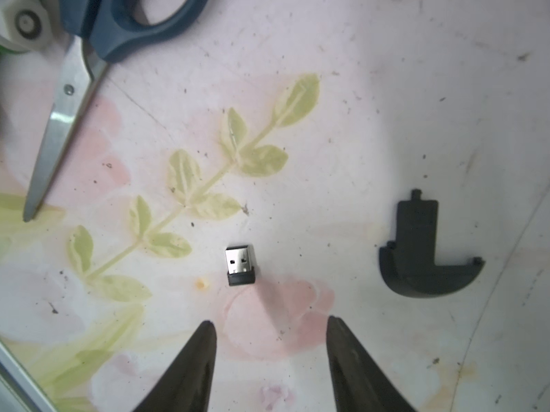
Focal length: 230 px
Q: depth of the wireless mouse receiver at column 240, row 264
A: It's about 124 mm away.
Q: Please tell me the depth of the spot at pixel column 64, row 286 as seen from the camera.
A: Roughly 132 mm.
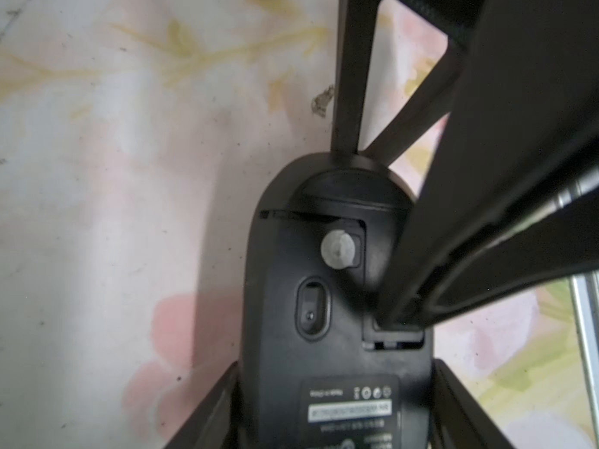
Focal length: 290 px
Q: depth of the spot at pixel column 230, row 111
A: It's about 117 mm away.
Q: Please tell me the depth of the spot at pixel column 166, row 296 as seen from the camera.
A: Roughly 104 mm.
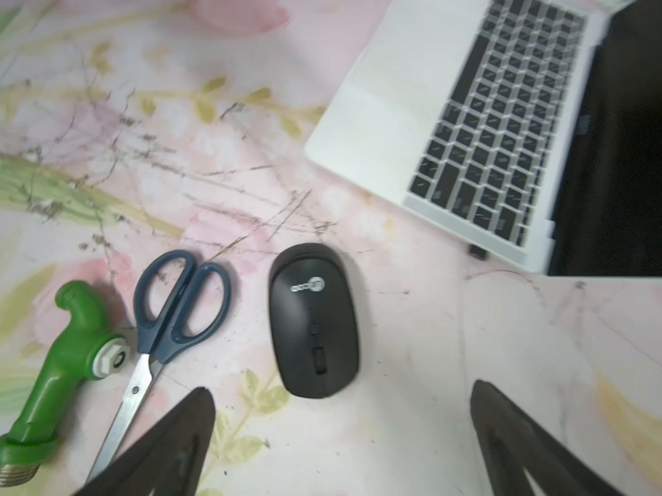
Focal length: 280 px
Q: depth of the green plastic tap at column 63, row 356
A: It's about 177 mm away.
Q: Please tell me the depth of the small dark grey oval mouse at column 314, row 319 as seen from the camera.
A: Roughly 184 mm.
